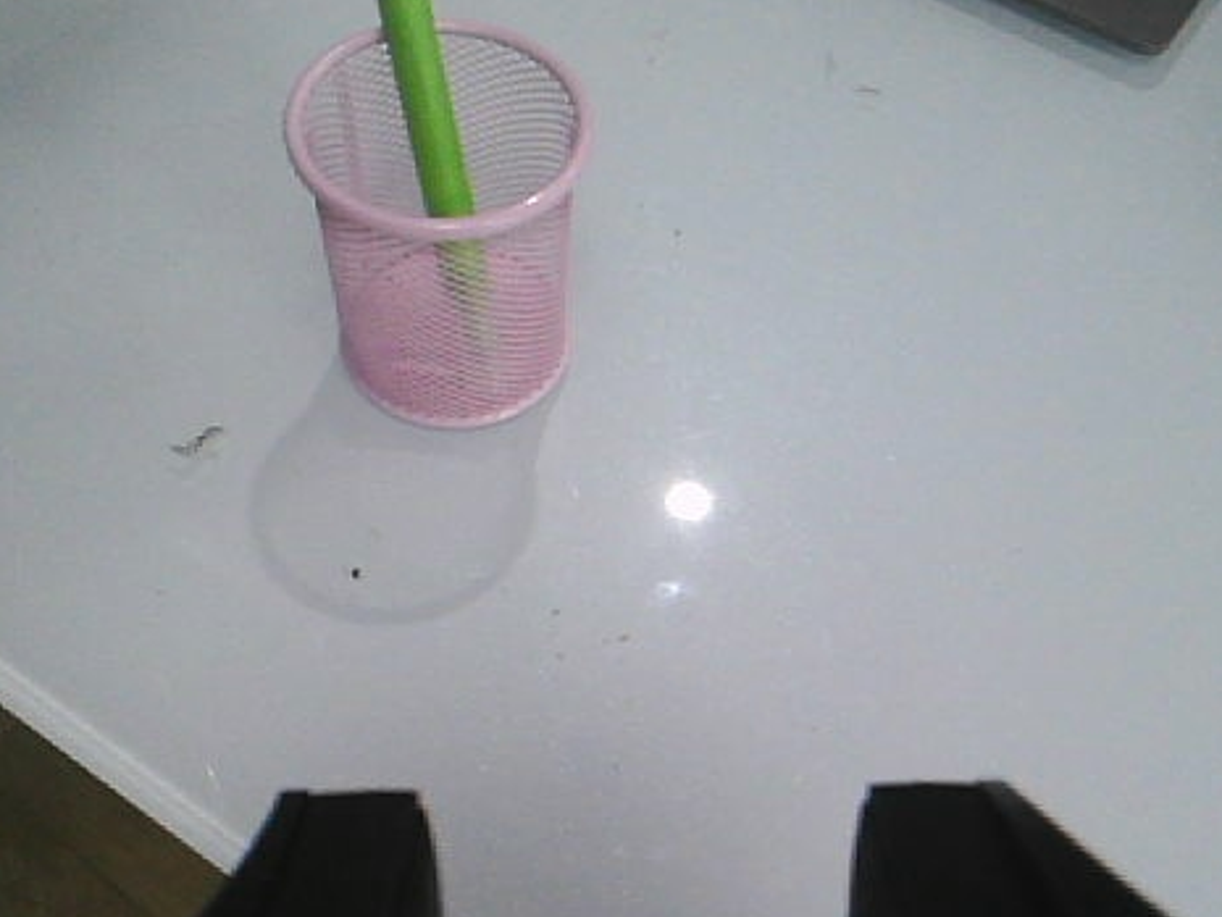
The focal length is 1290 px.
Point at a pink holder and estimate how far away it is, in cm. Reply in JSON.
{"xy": [450, 303], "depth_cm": 38.8}
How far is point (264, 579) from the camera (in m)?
0.414
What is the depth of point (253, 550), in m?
0.419
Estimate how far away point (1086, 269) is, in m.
0.500
